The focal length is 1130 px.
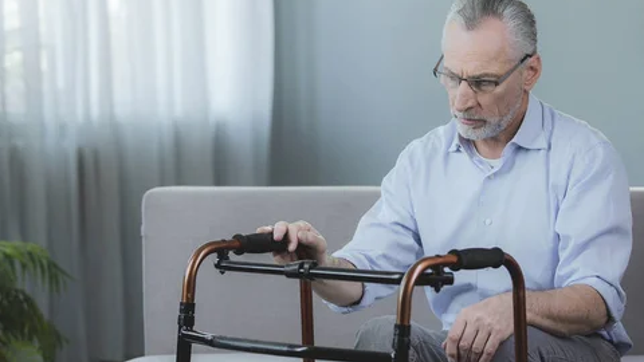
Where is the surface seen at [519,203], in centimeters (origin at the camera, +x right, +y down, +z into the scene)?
(33, 4, 187)

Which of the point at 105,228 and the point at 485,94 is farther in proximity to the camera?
the point at 105,228

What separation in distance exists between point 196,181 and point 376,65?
94 cm

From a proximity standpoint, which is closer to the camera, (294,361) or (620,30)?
(294,361)

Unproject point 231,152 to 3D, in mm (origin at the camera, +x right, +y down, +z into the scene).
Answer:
(-354, -113, 4425)

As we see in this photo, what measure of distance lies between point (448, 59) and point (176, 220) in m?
0.78

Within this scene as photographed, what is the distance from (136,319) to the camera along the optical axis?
13.9 ft

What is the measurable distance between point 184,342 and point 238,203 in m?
0.90

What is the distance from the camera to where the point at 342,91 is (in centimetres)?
471

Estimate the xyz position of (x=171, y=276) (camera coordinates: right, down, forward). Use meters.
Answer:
(-0.31, 0.20, 2.35)

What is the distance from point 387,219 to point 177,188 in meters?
0.58

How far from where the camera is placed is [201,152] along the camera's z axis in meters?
4.31

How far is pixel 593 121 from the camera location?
4577 millimetres

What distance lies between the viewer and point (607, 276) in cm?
170

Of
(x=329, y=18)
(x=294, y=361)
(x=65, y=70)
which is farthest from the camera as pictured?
(x=329, y=18)

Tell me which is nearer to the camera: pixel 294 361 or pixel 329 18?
pixel 294 361

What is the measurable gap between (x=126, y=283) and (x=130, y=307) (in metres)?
0.09

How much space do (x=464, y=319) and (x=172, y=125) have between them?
2856 millimetres

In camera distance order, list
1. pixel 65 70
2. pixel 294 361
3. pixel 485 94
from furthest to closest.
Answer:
pixel 65 70 > pixel 294 361 > pixel 485 94

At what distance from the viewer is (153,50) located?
419 cm

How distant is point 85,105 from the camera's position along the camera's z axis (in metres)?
4.02

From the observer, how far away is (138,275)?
4248mm

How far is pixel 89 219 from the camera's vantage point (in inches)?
162
